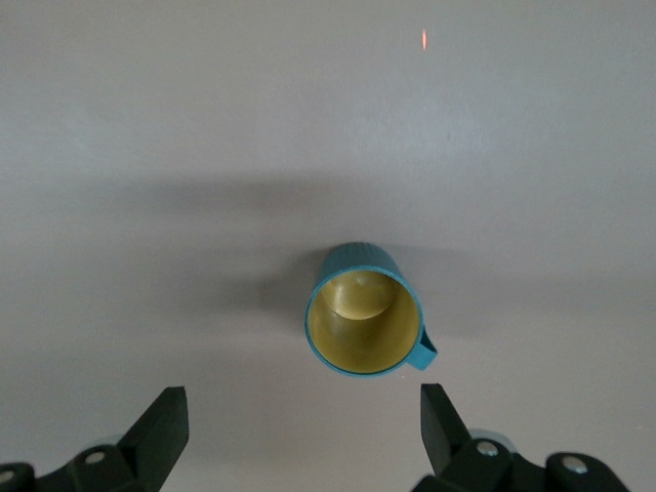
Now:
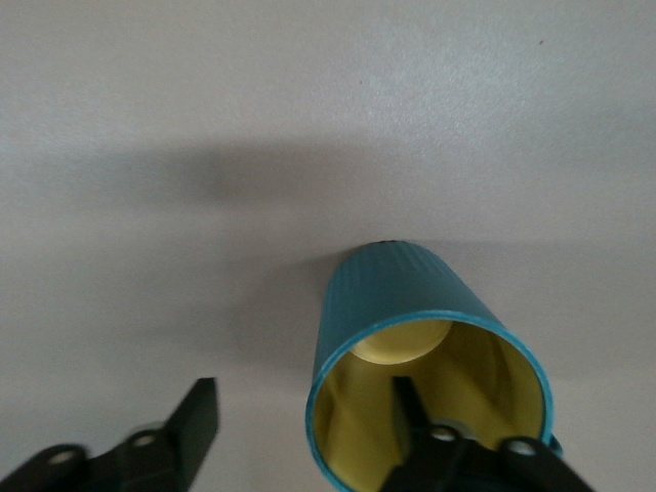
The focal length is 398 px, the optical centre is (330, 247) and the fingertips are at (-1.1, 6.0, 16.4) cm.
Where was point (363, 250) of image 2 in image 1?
[342, 246]
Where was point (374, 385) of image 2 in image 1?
[344, 327]
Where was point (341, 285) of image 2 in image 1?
[327, 262]
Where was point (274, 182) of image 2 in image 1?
[293, 203]
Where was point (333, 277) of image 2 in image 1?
[324, 260]
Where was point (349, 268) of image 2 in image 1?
[333, 254]
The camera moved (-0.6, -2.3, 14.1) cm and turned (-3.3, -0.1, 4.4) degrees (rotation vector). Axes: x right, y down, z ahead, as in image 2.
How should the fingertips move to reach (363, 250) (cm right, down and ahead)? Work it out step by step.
Match in image 1: (342, 246)
Lens distortion: small
Corrected for the turn = (342, 246) rotated by (3.3, 0.1, -4.4) degrees = (342, 222)
Parallax in y = 222 - 250 = -28 px
Pixels from centre = 222 - 247 = -25 px
Depth = (focal length * move down - pixels from centre * move ahead) / parallax = (398 * (-2.3) - (-25) * 14.1) / (-28) = (-915.4 - (-352.5)) / (-28) = -562.9 / (-28) = 20.1 cm
Right of the camera = (x - centre x) * depth / focal length = (363 - 330) * 20.1 / 398 = 1.7 cm
Down from the camera = (y - centre y) * depth / focal length = (250 - 247) * 20.1 / 398 = 0.2 cm
Offset = (right, down, depth) - fingertips = (1.7, 0.2, 20.1) - (-1.1, 6.0, 16.4) = (2.8, -5.8, 3.7) cm
Would closing now pinch that exact spot? no
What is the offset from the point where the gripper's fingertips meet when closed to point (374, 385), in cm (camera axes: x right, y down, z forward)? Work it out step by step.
Match in image 1: (344, 327)
Lens distortion: small
Corrected for the turn = (344, 327) rotated by (3.3, 0.1, -4.4) degrees = (350, 302)
Parallax in y = 302 - 385 = -83 px
Pixels from centre = 302 - 247 = 55 px
Depth = (focal length * move down - pixels from centre * move ahead) / parallax = (398 * (-2.3) - 55 * 14.1) / (-83) = (-915.4 - 775.5) / (-83) = -1690.9 / (-83) = 20.4 cm
Right of the camera = (x - centre x) * depth / focal length = (374 - 330) * 20.4 / 398 = 2.3 cm
Down from the camera = (y - centre y) * depth / focal length = (385 - 247) * 20.4 / 398 = 7.1 cm
Offset = (right, down, depth) - fingertips = (2.3, 7.1, 20.4) - (-1.1, 6.0, 16.4) = (3.4, 1.1, 4.0) cm
Would closing now pinch that exact spot? no
